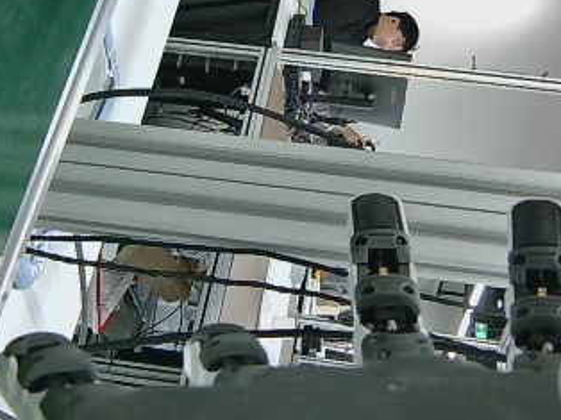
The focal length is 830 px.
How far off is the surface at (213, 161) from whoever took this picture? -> 46.1 centimetres
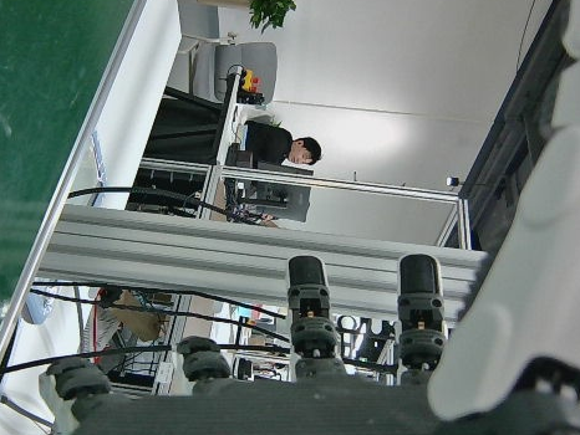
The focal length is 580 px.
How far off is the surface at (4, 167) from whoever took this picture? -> 26.9 centimetres
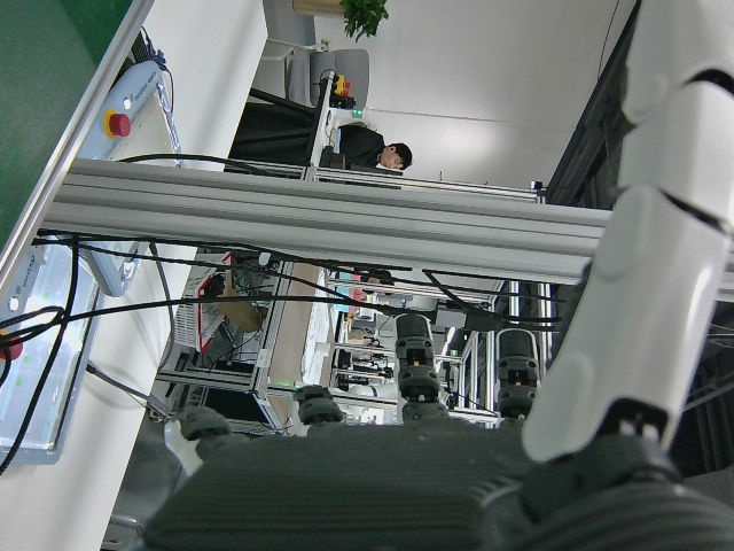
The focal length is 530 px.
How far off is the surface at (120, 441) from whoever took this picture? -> 96.3 centimetres
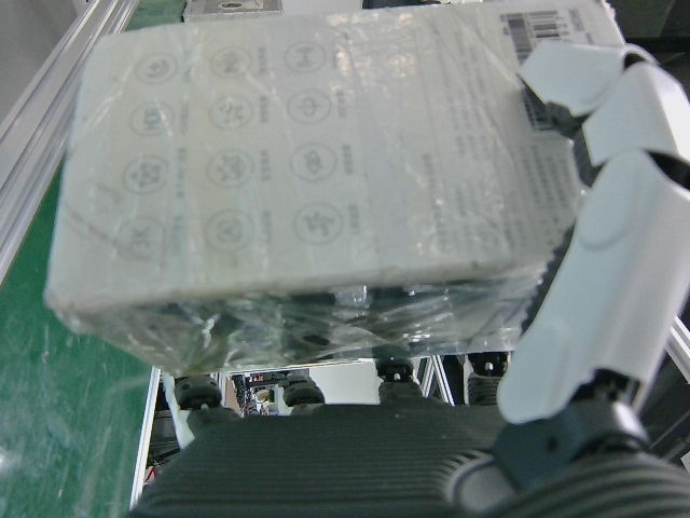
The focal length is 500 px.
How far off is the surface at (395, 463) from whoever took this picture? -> 8.1 centimetres
